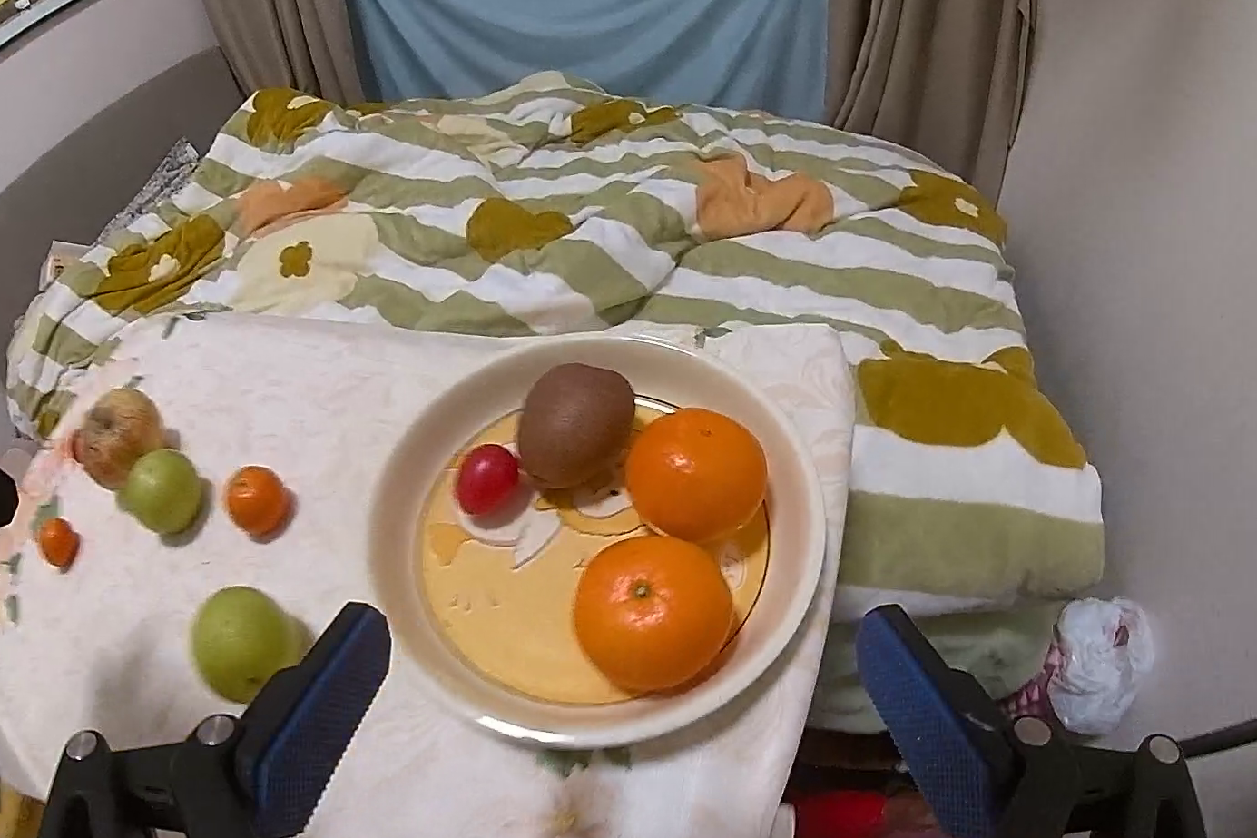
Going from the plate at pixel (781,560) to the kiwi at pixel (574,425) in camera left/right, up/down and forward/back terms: 8.7 cm to the left, 5.7 cm up and 1.8 cm forward.
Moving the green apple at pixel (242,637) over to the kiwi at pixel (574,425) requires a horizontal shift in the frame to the right.
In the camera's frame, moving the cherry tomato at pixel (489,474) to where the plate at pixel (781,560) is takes 12.6 cm to the right, 3.6 cm down and 2.1 cm back.
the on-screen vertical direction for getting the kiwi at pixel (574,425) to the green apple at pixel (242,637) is down
